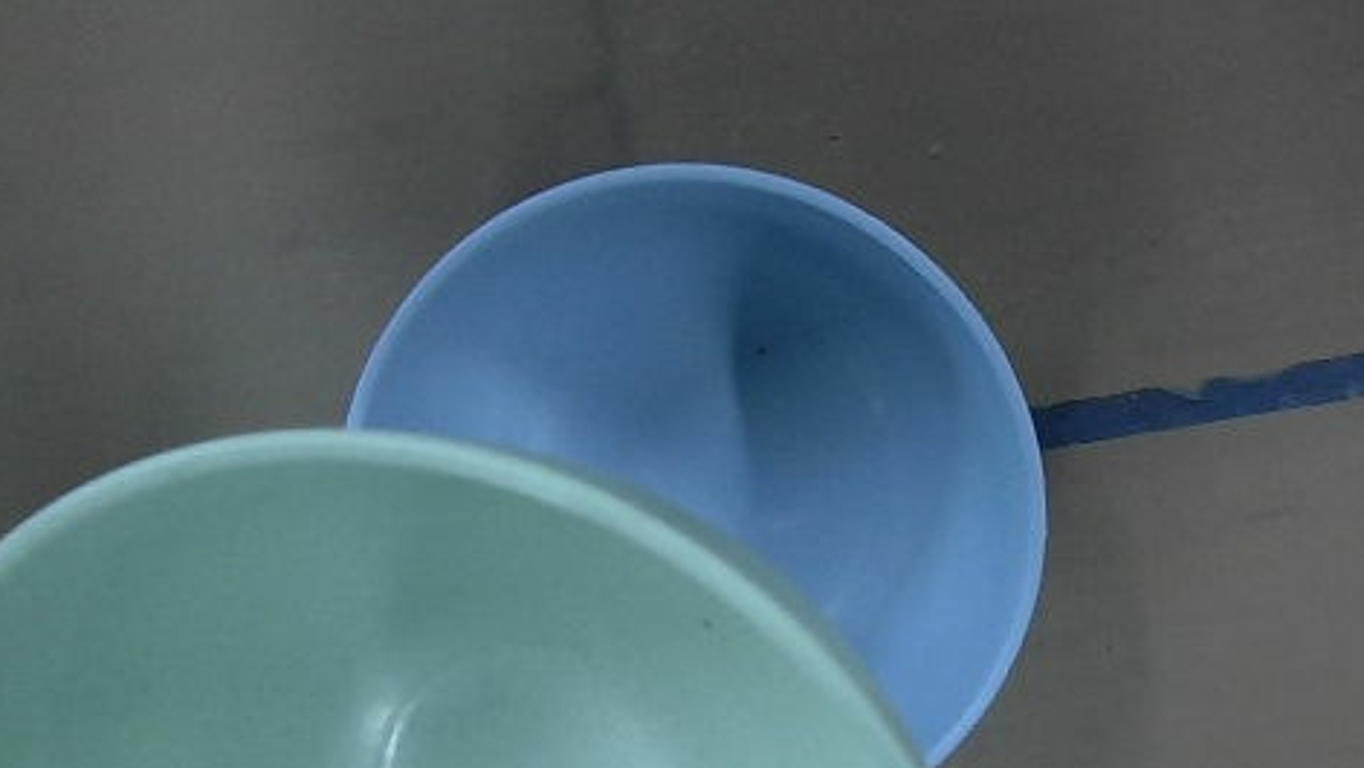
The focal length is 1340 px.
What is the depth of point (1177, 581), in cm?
32.2
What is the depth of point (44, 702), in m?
0.16
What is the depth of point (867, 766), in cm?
17.1
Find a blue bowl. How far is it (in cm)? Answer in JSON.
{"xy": [708, 334], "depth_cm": 29.3}
